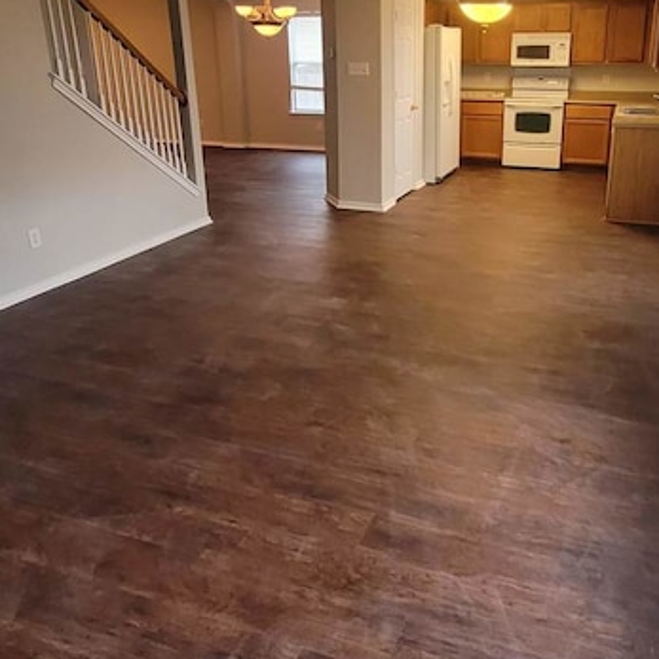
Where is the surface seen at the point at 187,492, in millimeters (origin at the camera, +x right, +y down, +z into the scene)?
(-502, 576, 2436)

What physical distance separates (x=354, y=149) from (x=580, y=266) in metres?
2.59

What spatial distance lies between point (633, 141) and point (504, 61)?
339 cm

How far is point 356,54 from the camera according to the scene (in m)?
5.62

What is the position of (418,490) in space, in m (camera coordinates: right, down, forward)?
(0.34, 0.58, 2.36)

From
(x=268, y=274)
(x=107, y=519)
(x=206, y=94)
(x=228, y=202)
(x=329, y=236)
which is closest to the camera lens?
(x=107, y=519)

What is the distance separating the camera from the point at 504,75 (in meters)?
8.34

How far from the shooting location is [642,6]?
6957 mm

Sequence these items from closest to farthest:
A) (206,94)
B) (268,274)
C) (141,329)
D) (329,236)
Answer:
(141,329) → (268,274) → (329,236) → (206,94)

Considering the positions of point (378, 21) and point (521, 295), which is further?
point (378, 21)

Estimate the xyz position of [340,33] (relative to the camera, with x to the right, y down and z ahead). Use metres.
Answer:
(0.12, -2.80, 5.61)

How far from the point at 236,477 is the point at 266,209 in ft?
14.0

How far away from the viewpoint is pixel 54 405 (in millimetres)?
3077

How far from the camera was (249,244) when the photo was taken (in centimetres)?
530

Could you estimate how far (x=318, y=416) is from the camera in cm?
285

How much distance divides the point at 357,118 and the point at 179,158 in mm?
1707

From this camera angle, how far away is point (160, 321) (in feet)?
12.8

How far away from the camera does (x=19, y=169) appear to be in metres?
4.16

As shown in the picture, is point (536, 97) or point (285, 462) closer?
point (285, 462)

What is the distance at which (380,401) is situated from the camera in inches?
116

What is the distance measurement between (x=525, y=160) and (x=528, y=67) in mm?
1299

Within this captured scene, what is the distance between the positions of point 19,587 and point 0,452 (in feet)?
2.69

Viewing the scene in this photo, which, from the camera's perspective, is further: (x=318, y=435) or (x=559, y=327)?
(x=559, y=327)
